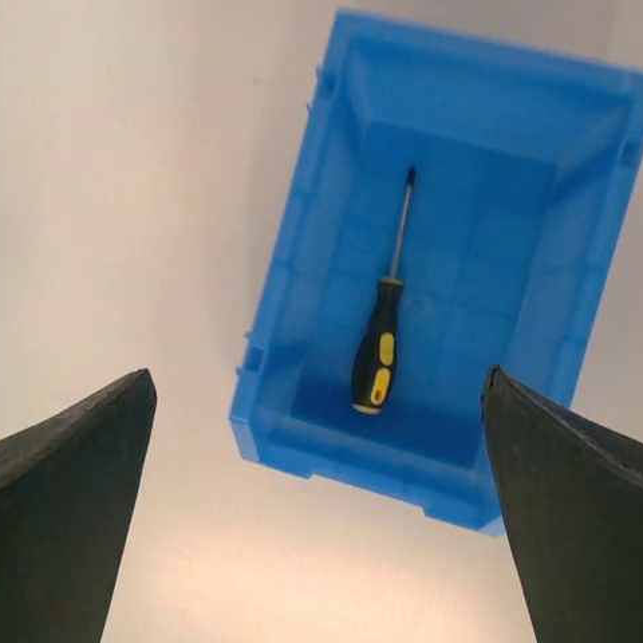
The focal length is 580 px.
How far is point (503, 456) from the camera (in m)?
0.13
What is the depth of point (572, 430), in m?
0.10
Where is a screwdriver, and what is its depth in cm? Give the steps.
Pixel: (374, 365)
Edge pixels: (367, 413), (407, 173)
Apparent span = √((407 − 367)² + (413 − 173)²) = 243 px
True span ≈ 15.7 cm
Depth = focal length × true span / apparent span = 580 × 15.7 / 243 = 37.5 cm
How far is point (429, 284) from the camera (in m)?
0.38
